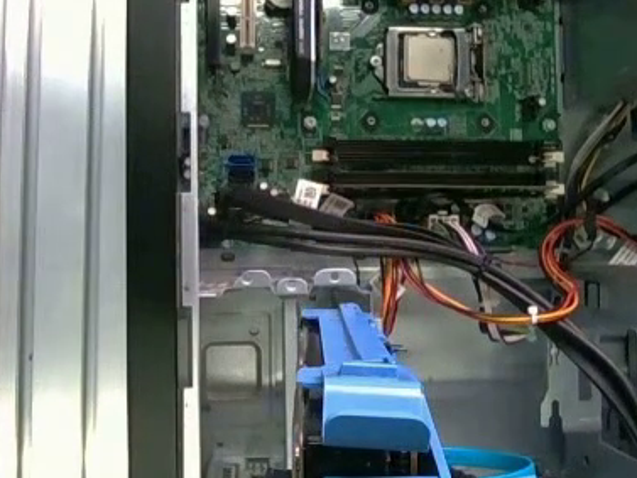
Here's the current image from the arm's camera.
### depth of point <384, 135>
~42.5 centimeters

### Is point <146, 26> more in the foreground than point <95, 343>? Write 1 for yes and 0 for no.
1

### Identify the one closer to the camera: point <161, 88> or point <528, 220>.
Point <161, 88>

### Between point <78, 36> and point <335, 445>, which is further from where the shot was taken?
Point <78, 36>

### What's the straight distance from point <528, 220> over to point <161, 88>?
~26.8 centimeters

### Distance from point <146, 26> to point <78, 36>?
~19.8 centimeters

